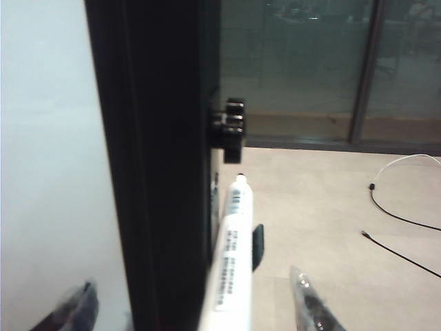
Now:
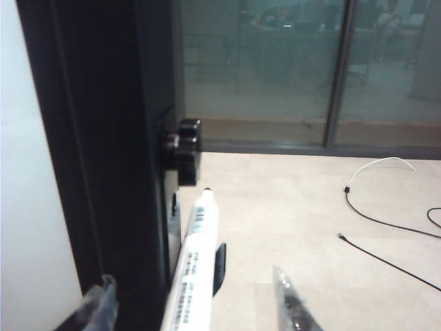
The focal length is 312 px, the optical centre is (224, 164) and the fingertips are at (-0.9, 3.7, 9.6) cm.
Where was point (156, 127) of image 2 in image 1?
[207, 104]
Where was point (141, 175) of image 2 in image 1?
[192, 150]
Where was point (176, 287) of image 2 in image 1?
[218, 261]
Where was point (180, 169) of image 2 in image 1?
[226, 147]
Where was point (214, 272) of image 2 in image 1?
[252, 250]
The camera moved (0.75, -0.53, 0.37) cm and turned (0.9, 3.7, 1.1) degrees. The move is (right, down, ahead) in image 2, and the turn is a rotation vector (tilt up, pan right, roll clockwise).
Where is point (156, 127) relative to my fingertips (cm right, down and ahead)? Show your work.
In image 1: (207, 104)
Lens distortion: small
Without the rotation = (207, 104) rotated by (-0.9, -3.7, -1.1) degrees = (186, 109)
Shift in x = 186 - 156 = 30 px
Pixels from centre = 186 - 224 = -38 px
Depth = (focal length * move right - pixels from centre * move ahead) / shift = (312 * 0.75 - (-38) * 0.37) / 30 = (234 - (-14.06)) / 30 = 248.06 / 30 = 8.3 cm
Right of the camera = (x - centre x) * depth / focal length = (156 - 224) * 8.3 / 312 = -1.8 cm
Down from the camera = (y - centre y) * depth / focal length = (127 - 164) * 8.3 / 312 = -1.0 cm
Offset = (right, down, depth) - fingertips = (-1.8, -1.0, 8.3) - (-0.9, 3.7, 9.6) = (-0.9, -4.7, -1.3) cm
Between the fingers? no
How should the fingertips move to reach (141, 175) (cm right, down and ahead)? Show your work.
In image 1: (192, 150)
Lens distortion: small
Without the rotation = (192, 150) rotated by (-0.9, -3.7, -1.1) degrees = (171, 156)
Shift in x = 171 - 141 = 30 px
Pixels from centre = 171 - 224 = -53 px
Depth = (focal length * move right - pixels from centre * move ahead) / shift = (312 * 0.75 - (-53) * 0.37) / 30 = (234 - (-19.61)) / 30 = 253.61 / 30 = 8.5 cm
Right of the camera = (x - centre x) * depth / focal length = (141 - 224) * 8.5 / 312 = -2.3 cm
Down from the camera = (y - centre y) * depth / focal length = (175 - 164) * 8.5 / 312 = 0.3 cm
Offset = (right, down, depth) - fingertips = (-2.3, 0.3, 8.5) - (-0.9, 3.7, 9.6) = (-1.4, -3.4, -1.1) cm
Between the fingers? no
